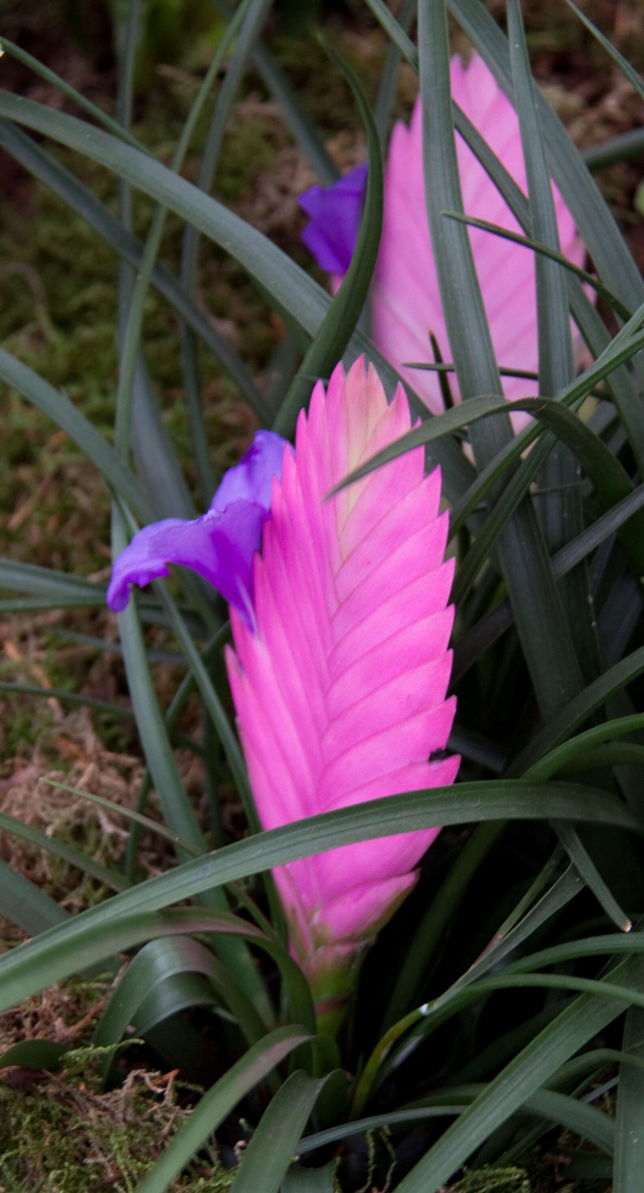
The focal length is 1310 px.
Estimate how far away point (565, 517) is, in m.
0.30
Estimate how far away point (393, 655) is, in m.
0.26
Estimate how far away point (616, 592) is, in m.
0.33
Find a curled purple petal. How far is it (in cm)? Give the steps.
Pixel: (210, 533)
Edges: (117, 612), (284, 447)
Apparent span = √((284 − 117)² + (612 − 447)²) = 235 px
True span ≈ 4.8 cm
Depth = focal length × true span / apparent span = 1310 × 4.8 / 235 = 26.8 cm
